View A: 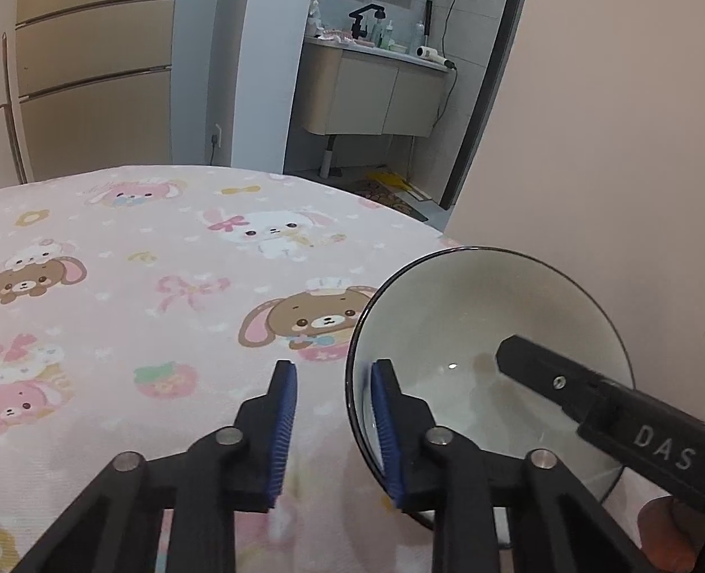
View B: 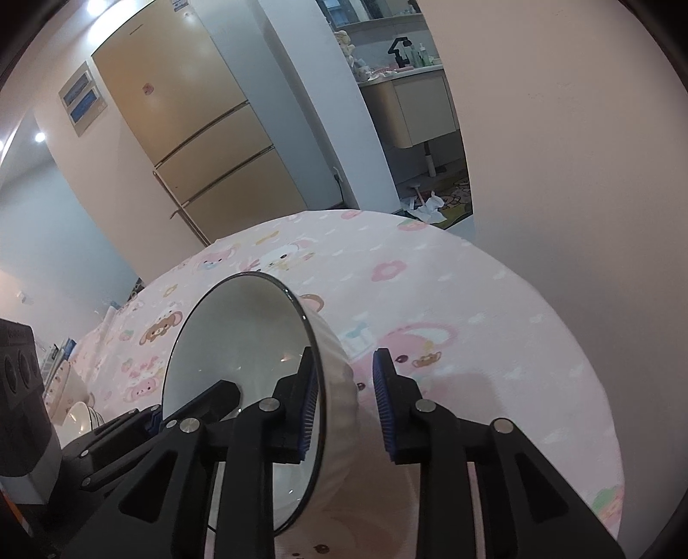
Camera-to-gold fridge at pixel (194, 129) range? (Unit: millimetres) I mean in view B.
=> ~852 mm
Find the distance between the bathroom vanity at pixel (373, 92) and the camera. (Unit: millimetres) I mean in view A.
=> ~1347 mm
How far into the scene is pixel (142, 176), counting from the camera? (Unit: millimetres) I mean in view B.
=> ~1230 mm
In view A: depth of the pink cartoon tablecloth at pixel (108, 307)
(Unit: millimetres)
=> ~165 mm
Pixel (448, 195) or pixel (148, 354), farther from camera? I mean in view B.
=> pixel (448, 195)
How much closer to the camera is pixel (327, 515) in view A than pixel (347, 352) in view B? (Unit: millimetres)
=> 64 mm
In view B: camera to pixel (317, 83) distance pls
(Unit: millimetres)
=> ~934 mm
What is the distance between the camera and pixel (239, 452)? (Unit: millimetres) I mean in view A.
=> ~72 mm
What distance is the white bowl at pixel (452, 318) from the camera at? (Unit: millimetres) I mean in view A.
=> ~154 mm
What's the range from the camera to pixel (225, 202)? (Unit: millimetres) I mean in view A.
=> ~269 mm
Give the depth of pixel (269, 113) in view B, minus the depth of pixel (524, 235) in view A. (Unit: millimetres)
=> 942 mm
